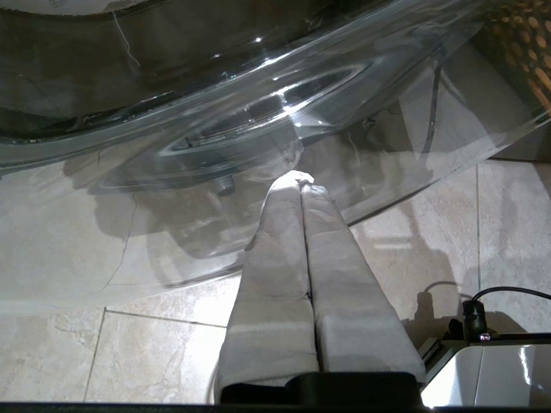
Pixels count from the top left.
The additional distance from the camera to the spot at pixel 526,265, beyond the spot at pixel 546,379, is 296 millimeters.
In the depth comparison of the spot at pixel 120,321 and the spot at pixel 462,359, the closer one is the spot at pixel 462,359.
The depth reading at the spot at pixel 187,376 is 670 millimeters.
